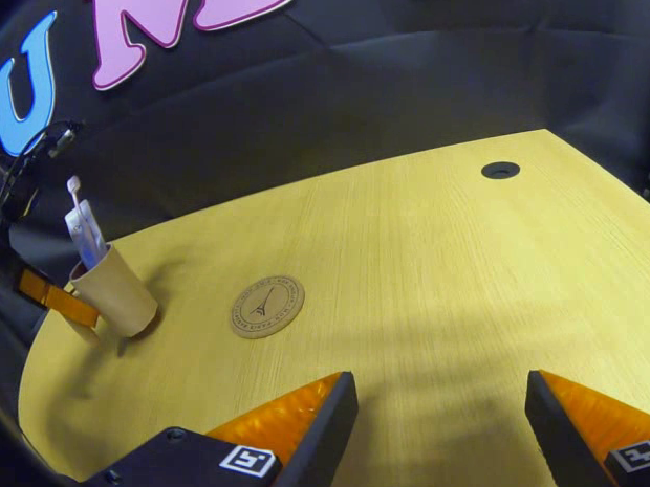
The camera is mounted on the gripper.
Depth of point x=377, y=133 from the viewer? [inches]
20.6

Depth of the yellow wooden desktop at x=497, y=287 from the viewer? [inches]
9.9

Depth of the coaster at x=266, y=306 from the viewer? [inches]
13.6

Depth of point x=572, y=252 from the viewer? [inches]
9.5

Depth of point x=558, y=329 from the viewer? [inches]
7.5

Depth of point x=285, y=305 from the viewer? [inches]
13.3

